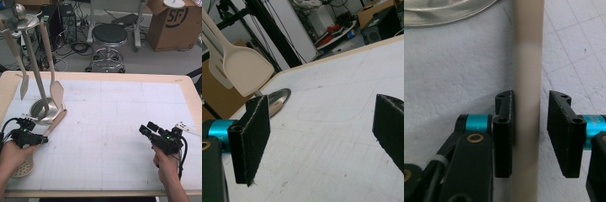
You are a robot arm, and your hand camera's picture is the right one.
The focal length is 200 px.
Query: How far does the spot at (x=525, y=197) sit from the wooden skimmer near (x=527, y=81)?
Result: 5.1 cm
Query: Is it the spot at (x=601, y=62) or the spot at (x=552, y=130) that's closer to the camera?
Result: the spot at (x=552, y=130)
Query: Along the viewing direction, how far away is the wooden skimmer near (x=527, y=81)?
Result: 9.1 cm
